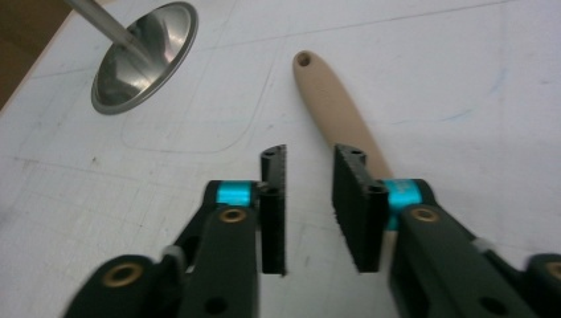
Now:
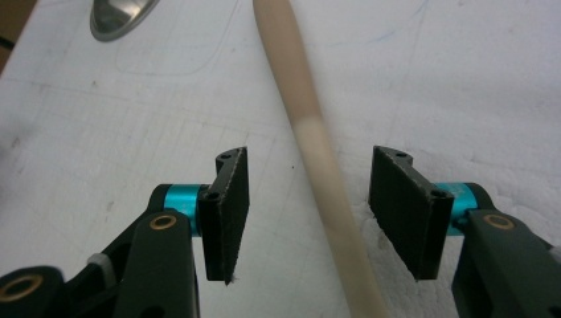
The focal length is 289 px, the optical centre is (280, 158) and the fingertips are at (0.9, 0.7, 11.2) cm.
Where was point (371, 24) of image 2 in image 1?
[439, 101]
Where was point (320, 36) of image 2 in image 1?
[379, 113]
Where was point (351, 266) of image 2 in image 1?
out of view
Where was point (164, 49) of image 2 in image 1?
[183, 124]
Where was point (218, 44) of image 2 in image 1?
[251, 119]
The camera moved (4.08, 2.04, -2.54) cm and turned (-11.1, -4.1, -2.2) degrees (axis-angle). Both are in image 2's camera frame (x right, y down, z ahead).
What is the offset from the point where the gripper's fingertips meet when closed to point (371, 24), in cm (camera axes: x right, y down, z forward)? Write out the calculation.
Same point in image 1: (439, 101)
Lens distortion: small
Corrected for the turn = (439, 101) rotated by (11.1, 4.1, 2.2) degrees = (481, 43)
Parallax in x = 481 - 371 = 110 px
Pixels from centre = 481 - 280 = 201 px
Depth = (focal length * move right - pixels from centre * move ahead) / parallax = (289 * 4.08 - 201 * (-2.54)) / 110 = (1179.12 - (-510.54)) / 110 = 1689.66 / 110 = 15.4 cm
Right of the camera = (x - centre x) * depth / focal length = (371 - 280) * 15.4 / 289 = 4.8 cm
Down from the camera = (y - centre y) * depth / focal length = (24 - 158) * 15.4 / 289 = -7.1 cm
Offset = (right, down, depth) - fingertips = (4.8, -7.1, 15.4) - (0.9, 0.7, 11.2) = (3.9, -7.8, 4.2) cm
Is that point where the fingertips would close? no
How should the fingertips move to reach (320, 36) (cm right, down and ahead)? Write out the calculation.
Same point in image 1: (379, 113)
Lens distortion: small
Corrected for the turn = (379, 113) rotated by (11.1, 4.1, 2.2) degrees = (411, 56)
Parallax in x = 411 - 320 = 91 px
Pixels from centre = 411 - 280 = 131 px
Depth = (focal length * move right - pixels from centre * move ahead) / parallax = (289 * 4.08 - 131 * (-2.54)) / 91 = (1179.12 - (-332.74)) / 91 = 1511.86 / 91 = 16.6 cm
Right of the camera = (x - centre x) * depth / focal length = (320 - 280) * 16.6 / 289 = 2.3 cm
Down from the camera = (y - centre y) * depth / focal length = (36 - 158) * 16.6 / 289 = -7.0 cm
Offset = (right, down, depth) - fingertips = (2.3, -7.0, 16.6) - (0.9, 0.7, 11.2) = (1.4, -7.7, 5.4) cm
Is that point where the fingertips would close? no
